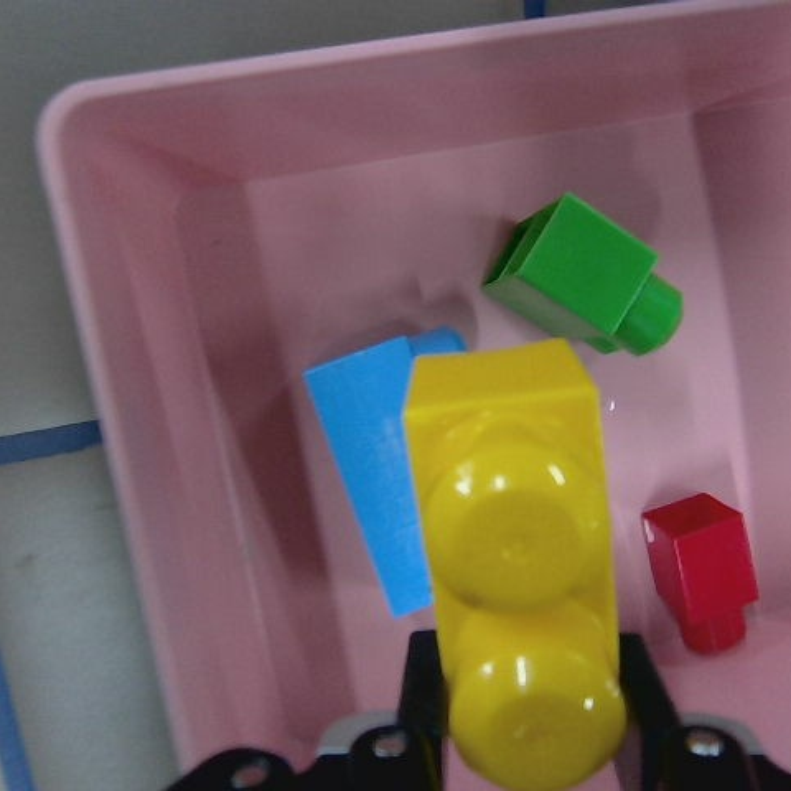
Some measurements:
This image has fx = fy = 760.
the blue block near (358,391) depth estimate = 0.269 m
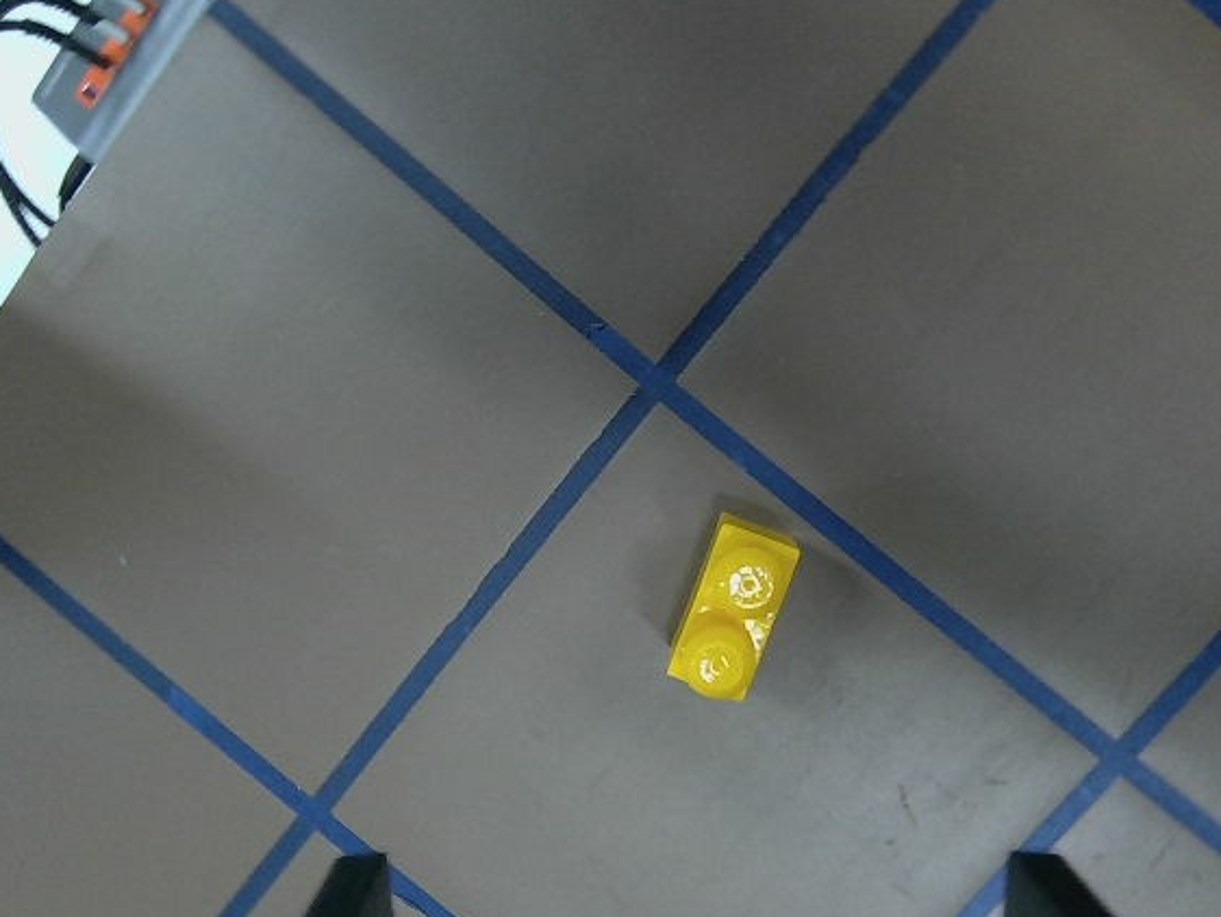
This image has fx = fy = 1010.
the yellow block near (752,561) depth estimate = 0.362 m
